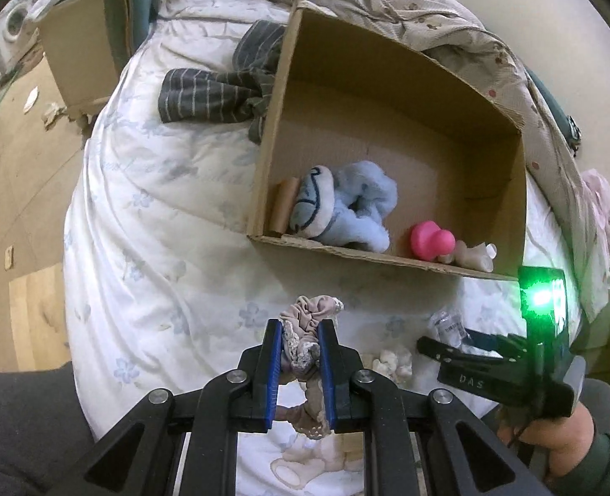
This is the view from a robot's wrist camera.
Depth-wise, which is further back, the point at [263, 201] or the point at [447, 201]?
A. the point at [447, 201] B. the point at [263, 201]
A
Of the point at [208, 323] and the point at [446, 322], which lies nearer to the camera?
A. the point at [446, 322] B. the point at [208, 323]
B
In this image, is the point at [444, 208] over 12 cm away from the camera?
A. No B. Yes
B
